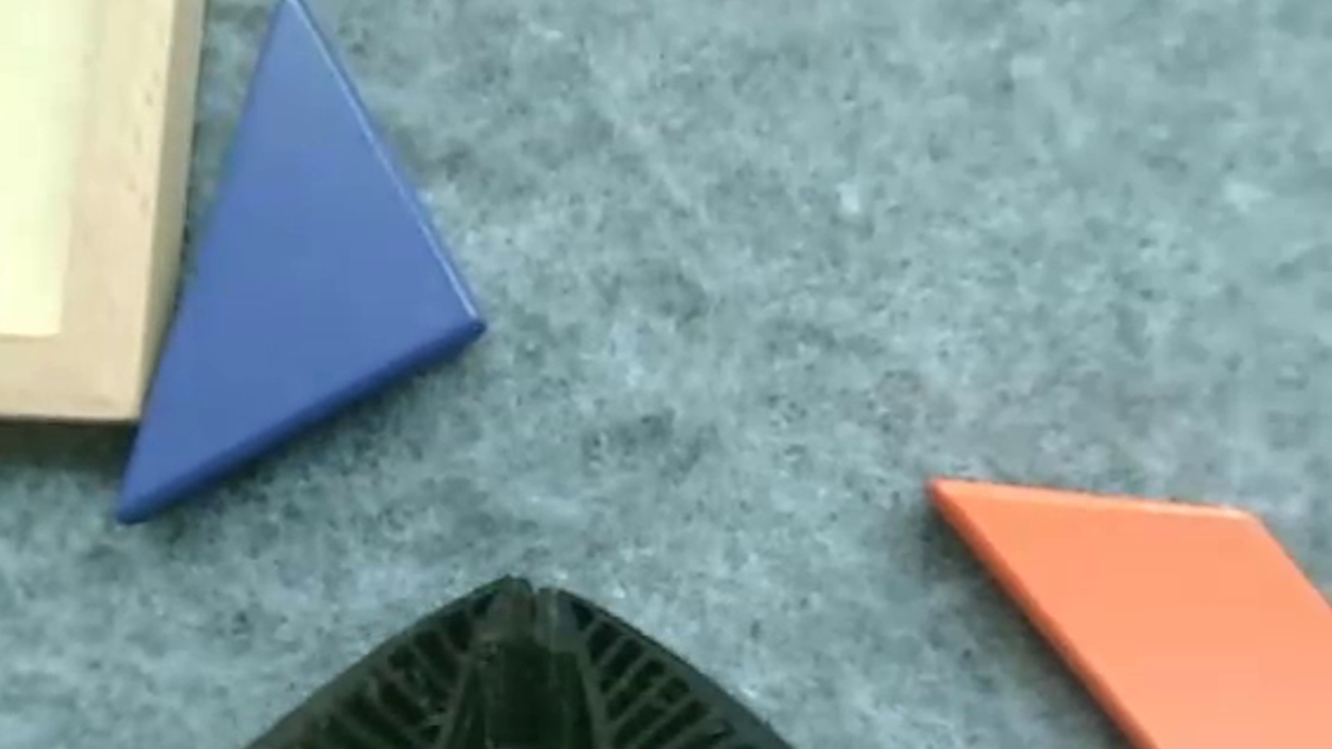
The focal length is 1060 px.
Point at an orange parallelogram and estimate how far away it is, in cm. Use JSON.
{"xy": [1172, 643], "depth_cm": 12.1}
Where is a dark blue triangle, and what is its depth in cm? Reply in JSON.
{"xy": [289, 268], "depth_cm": 12.3}
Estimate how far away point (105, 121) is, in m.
0.125
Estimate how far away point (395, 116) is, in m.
0.134
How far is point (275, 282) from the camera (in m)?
0.123
